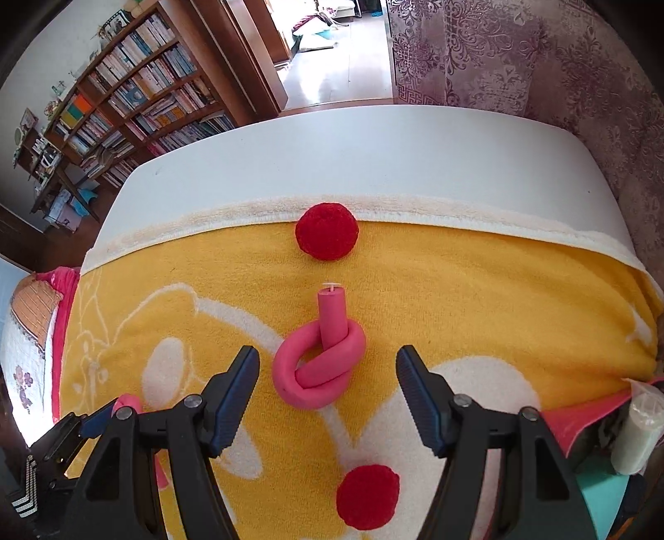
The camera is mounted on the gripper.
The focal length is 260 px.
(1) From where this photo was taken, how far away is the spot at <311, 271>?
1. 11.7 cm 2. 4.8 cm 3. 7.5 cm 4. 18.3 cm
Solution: 4
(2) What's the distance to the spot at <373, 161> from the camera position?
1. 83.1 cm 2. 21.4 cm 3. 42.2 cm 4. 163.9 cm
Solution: 2
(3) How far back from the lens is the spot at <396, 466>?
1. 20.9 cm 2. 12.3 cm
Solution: 2
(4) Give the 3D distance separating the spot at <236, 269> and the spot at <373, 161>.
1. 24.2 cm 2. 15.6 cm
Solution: 2
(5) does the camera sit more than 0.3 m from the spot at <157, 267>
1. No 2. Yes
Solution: 1
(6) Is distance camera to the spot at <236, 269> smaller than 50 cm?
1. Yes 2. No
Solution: 1
